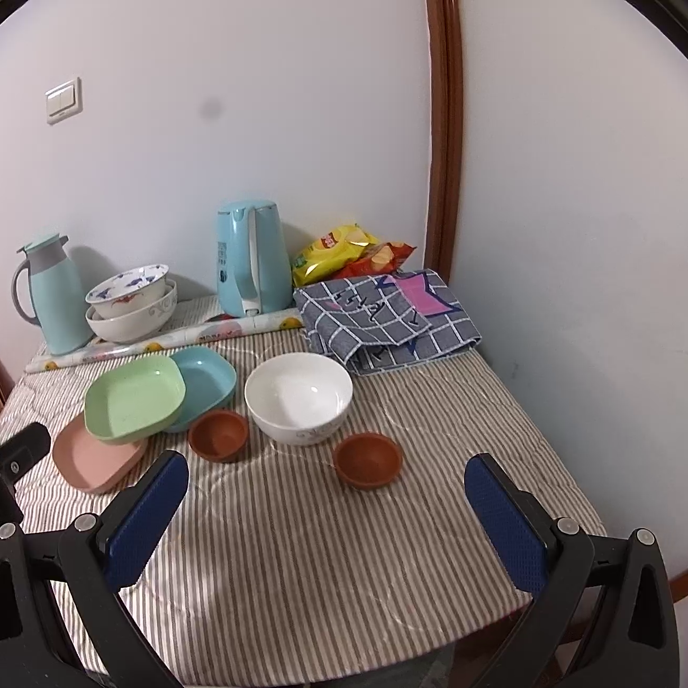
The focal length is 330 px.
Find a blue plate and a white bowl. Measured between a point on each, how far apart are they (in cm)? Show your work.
Blue plate: pixel (209, 376), depth ≈ 45.8 cm
White bowl: pixel (298, 397), depth ≈ 40.6 cm
Difference across the image ≈ 13.8 cm
Depth difference = 45.8 - 40.6 = 5.2 cm
Total distance = √(difference across the image² + depth difference²) = √(13.8² + 5.2²) = 14.7 cm
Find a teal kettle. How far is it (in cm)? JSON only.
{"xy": [260, 259], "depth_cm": 52.5}
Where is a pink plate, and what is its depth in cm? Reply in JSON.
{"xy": [92, 467], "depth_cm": 32.7}
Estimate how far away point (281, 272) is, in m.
0.569
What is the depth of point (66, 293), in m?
0.482
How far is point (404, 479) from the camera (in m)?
0.332
